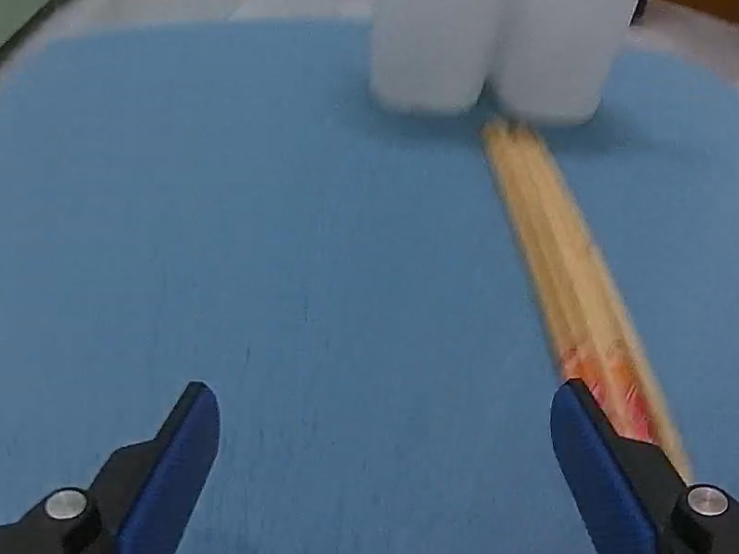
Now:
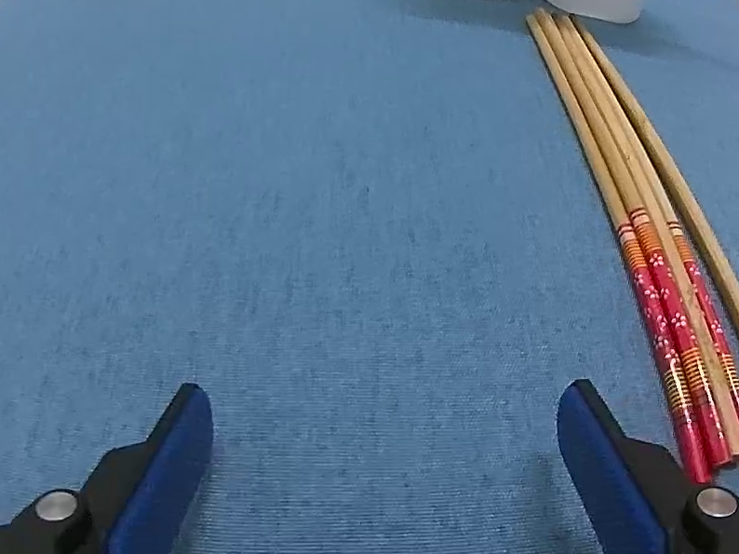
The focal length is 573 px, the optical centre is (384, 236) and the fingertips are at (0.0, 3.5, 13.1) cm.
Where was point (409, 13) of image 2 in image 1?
[369, 134]
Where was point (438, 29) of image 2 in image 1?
[397, 154]
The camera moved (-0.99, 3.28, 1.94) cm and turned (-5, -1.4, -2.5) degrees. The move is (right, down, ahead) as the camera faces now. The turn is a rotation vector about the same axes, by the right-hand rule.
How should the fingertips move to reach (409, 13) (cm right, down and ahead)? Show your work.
In image 1: (369, 134)
Lens distortion: too large to triangulate
Depth by eye ≈ 26.6 cm
Right of the camera ≈ 1.3 cm
Down from the camera ≈ -10.9 cm
Offset = (right, down, depth) − fingertips = (1.3, -10.9, 26.6) − (0.0, 3.5, 13.1) = (1.3, -14.4, 13.5) cm
Would the fingertips close on that exact spot? no
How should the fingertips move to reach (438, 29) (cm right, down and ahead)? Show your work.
In image 1: (397, 154)
Lens distortion: too large to triangulate
Depth by eye ≈ 25.8 cm
Right of the camera ≈ 2.6 cm
Down from the camera ≈ -9.8 cm
Offset = (right, down, depth) − fingertips = (2.6, -9.8, 25.8) − (0.0, 3.5, 13.1) = (2.6, -13.3, 12.7) cm
Would the fingertips close on that exact spot? no
